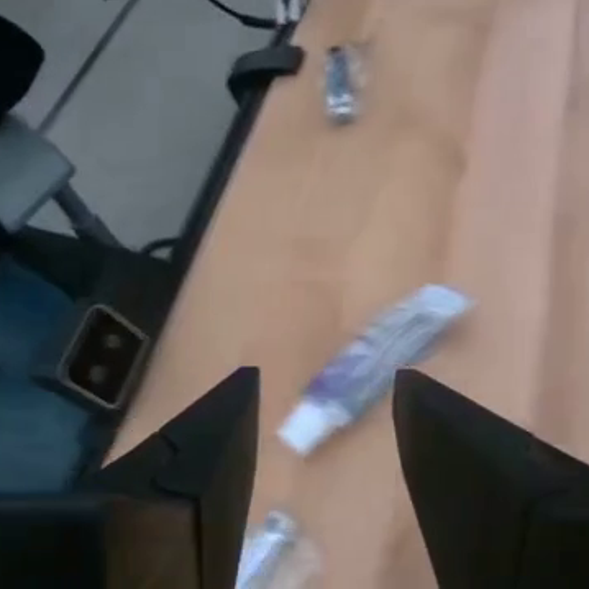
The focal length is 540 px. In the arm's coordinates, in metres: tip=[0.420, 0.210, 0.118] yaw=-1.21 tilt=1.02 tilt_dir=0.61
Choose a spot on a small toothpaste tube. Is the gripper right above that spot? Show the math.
Small toothpaste tube: at (350, 384)
Where the gripper would land: (437, 522)
Gap right in the image ≈ -0.026 m
Gap up in the image ≈ 0.055 m
Image right, in the arm's axes = (cos(yaw), sin(yaw)) = (cos(-1.21), sin(-1.21)) = (0.353, -0.936)
Image up, in the arm's axes = (-sin(yaw), cos(yaw)) = (0.936, 0.353)
Move = gap right × image right + gap up × image up = -0.026 × (0.353, -0.936) + 0.055 × (0.936, 0.353) = (0.042, 0.044) m
Goal = tip + move = (0.420, 0.210) + (0.042, 0.044) = (0.462, 0.254) m
Length of the move = √(0.042² + 0.044²) = 0.061 m
Lined up (within 0.02 m)? 0.061 ≥ 0.02, so no
